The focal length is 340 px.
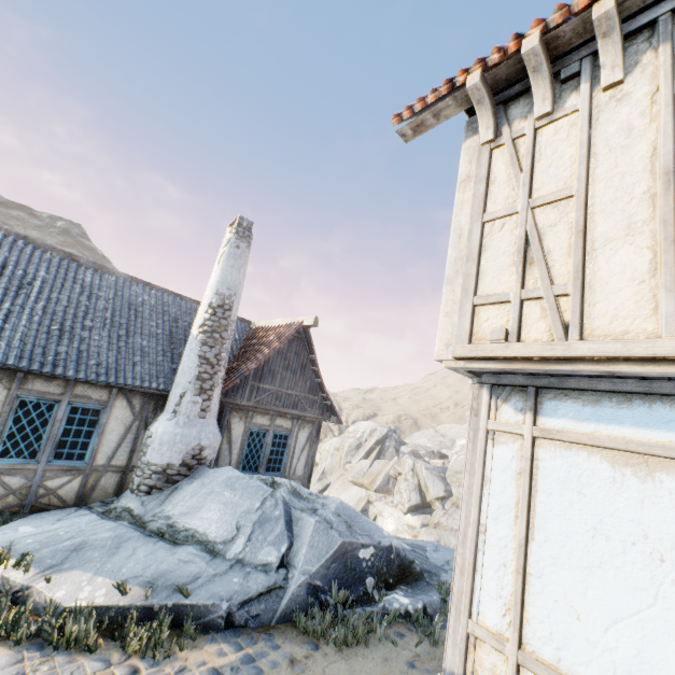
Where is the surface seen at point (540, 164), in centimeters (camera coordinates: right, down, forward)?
(193, -164, 327)

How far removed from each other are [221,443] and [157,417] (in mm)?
1750

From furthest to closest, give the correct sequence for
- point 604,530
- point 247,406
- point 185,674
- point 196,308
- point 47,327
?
point 196,308
point 247,406
point 47,327
point 185,674
point 604,530

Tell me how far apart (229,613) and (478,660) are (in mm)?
3676

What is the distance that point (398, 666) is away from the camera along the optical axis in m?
4.86

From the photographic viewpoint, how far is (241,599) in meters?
5.19

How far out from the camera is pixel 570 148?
310cm

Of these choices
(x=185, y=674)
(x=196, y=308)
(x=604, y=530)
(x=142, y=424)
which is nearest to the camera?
(x=604, y=530)

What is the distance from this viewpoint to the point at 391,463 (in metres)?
35.6

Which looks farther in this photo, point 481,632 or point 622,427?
point 481,632

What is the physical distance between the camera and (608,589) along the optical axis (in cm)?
252

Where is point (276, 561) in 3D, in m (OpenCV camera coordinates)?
(-1.05, 3.84, 5.87)

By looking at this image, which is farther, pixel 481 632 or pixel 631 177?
pixel 481 632

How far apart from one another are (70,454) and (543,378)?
9207 mm

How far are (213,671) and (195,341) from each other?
6.34m

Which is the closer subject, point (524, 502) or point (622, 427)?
point (622, 427)

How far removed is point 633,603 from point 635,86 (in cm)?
398

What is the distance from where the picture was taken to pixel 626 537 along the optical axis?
2.53m

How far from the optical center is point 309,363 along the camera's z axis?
1155cm

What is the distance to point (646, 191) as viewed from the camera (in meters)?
2.57

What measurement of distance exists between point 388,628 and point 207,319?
744 cm

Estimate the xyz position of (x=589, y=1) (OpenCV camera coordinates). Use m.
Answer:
(2.10, -2.80, 2.88)

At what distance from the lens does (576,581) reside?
2664mm
